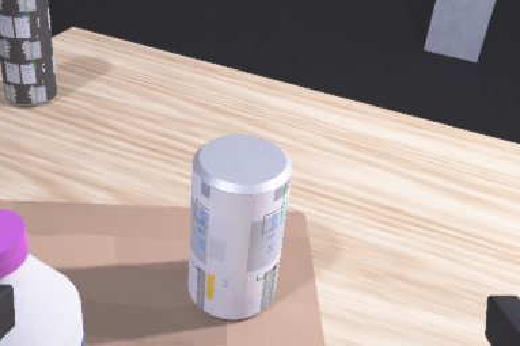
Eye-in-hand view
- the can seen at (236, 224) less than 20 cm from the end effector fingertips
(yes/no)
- No.
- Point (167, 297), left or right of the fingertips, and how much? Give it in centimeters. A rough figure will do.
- Left 9 cm.
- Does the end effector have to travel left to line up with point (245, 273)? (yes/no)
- Yes.
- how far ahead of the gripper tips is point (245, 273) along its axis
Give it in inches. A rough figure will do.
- Around 10 in.
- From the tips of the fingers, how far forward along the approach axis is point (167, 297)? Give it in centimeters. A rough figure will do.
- Around 30 cm.
